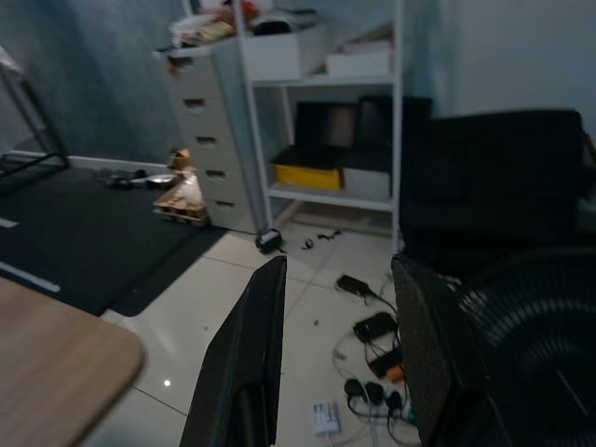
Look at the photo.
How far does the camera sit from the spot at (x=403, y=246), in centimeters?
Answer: It's about 130.2 cm away.
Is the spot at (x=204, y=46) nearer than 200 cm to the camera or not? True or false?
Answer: true
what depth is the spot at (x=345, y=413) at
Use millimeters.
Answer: Somewhere near 920 mm.
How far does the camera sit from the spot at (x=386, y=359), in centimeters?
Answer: The camera is 99.1 cm from the spot at (x=386, y=359).
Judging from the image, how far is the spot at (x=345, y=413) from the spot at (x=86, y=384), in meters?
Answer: roughly 0.749 m
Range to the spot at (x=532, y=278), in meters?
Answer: It's roughly 0.444 m from the lens.
